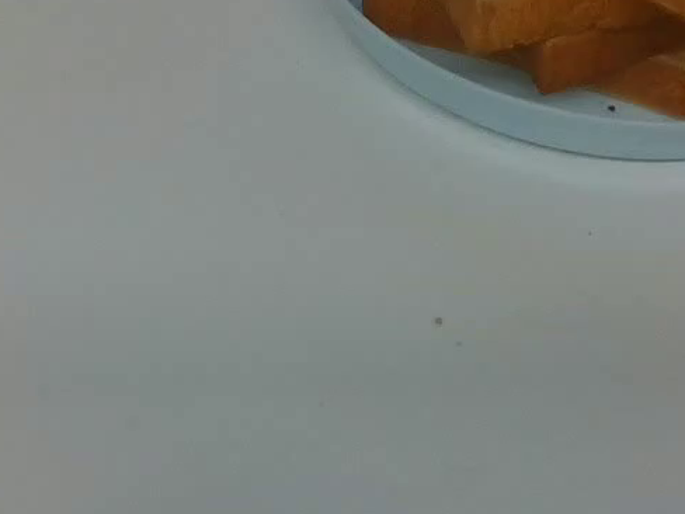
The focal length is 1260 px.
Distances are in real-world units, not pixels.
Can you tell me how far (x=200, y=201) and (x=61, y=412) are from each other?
0.237 feet

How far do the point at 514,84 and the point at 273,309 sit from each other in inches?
4.23

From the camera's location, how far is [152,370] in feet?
0.94

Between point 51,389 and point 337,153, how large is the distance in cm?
10.3

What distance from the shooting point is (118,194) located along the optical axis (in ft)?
1.07

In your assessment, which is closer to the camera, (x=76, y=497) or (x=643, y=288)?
(x=76, y=497)

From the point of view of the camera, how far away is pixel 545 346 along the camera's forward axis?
0.30 metres

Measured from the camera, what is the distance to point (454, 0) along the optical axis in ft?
1.07

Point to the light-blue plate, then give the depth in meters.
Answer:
(470,87), 0.340 meters

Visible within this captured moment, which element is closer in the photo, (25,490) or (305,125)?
(25,490)

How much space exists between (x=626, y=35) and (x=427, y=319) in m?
0.10

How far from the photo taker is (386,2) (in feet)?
1.18

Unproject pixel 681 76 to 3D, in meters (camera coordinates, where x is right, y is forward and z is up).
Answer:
(0.093, 0.346, 0.049)

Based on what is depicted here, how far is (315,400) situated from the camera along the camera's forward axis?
0.928 feet

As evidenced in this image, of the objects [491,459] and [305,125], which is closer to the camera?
[491,459]

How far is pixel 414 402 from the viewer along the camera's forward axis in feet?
0.93

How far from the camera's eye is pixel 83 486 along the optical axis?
0.869 ft

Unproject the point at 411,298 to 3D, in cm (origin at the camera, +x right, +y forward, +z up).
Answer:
(1.7, 30.5, -1.0)
